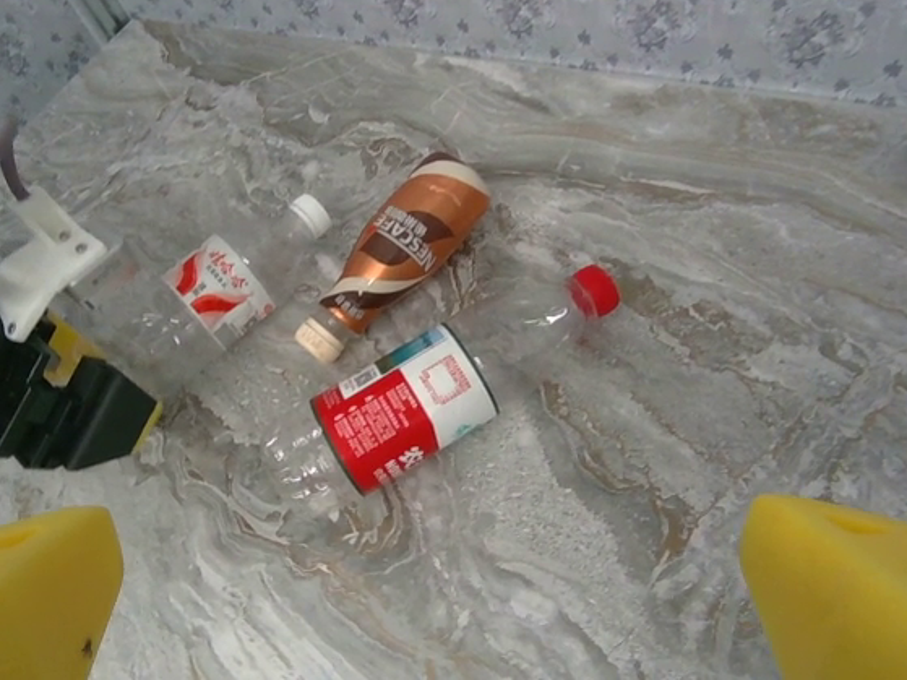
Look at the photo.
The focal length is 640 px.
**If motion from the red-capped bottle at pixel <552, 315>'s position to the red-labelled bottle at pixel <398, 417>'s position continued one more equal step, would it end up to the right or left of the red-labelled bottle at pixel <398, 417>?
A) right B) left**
B)

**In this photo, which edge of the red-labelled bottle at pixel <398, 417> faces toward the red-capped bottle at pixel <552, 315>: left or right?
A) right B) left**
A)

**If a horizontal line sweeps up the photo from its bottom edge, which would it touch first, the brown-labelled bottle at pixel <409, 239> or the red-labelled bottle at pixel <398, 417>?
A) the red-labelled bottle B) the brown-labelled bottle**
A)

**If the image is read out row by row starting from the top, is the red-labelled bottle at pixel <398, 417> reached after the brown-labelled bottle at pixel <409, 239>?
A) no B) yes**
B)

